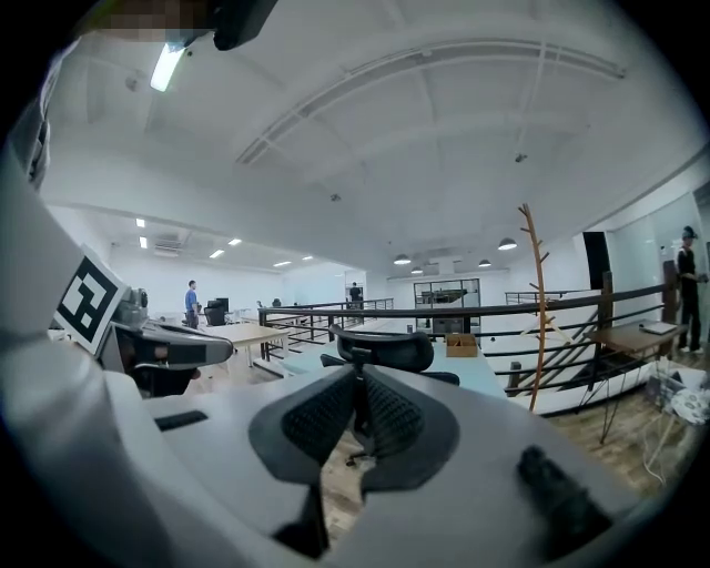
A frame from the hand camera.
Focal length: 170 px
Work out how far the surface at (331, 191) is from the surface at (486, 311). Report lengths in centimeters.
363
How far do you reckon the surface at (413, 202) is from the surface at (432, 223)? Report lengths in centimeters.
121
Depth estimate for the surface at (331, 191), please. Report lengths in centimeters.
343
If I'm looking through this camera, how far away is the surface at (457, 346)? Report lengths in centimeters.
95
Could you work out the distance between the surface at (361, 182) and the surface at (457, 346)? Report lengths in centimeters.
347
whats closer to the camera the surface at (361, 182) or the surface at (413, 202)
surface at (361, 182)
